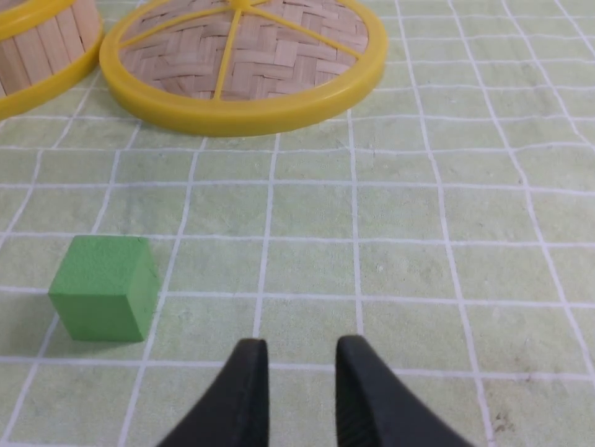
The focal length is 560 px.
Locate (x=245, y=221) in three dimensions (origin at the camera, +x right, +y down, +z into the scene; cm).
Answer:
(-2.9, -0.1, 31.5)

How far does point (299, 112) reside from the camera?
0.374 meters

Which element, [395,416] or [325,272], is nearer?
[395,416]

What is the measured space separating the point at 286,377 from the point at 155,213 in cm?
13.1

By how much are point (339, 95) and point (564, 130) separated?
0.488 ft

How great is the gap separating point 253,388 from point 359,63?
35.2cm

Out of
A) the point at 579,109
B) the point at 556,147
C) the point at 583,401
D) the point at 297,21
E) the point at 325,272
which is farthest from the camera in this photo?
the point at 297,21

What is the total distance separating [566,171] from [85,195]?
0.288 meters

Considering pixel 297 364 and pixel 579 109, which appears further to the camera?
pixel 579 109

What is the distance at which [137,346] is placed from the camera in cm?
25.5

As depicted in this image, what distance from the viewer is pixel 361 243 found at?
0.302 m

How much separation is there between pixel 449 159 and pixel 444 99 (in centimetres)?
7.3

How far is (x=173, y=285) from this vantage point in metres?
0.282

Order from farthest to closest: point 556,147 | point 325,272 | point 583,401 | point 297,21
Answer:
point 297,21 → point 556,147 → point 325,272 → point 583,401

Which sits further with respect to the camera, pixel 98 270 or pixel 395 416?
pixel 98 270

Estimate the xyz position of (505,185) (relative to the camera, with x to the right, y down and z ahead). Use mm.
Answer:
(121, -22, 335)

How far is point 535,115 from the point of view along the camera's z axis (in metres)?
0.390

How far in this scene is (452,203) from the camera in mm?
324

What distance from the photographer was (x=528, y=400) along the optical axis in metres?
0.235

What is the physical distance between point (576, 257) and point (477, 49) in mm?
230

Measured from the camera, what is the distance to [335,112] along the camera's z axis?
0.389m

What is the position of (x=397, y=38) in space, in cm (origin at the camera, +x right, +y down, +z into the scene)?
(8.3, -15.5, 47.7)

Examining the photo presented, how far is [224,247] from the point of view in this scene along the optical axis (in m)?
0.301
